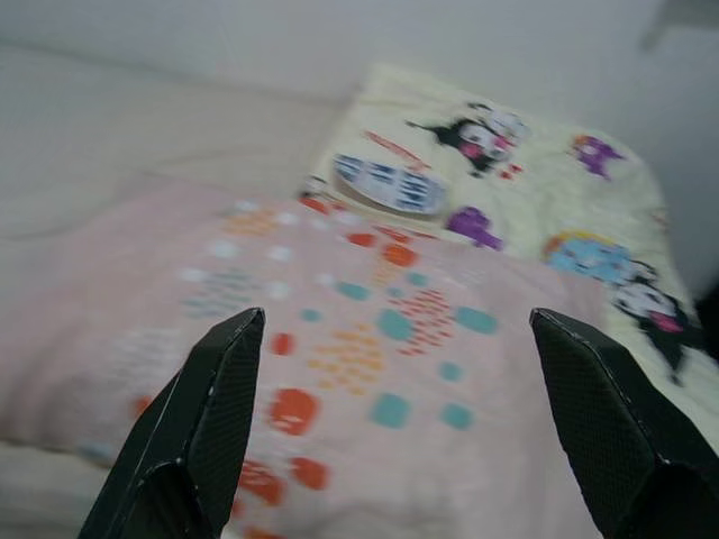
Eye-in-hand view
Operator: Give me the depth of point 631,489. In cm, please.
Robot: About 7.2 cm from the camera.
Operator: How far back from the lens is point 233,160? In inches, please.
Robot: Estimated at 33.0 in.
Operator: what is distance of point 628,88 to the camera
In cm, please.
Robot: Depth: 91.2 cm.
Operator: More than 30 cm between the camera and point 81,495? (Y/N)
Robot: Y.
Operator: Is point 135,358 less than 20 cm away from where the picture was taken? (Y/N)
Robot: N.
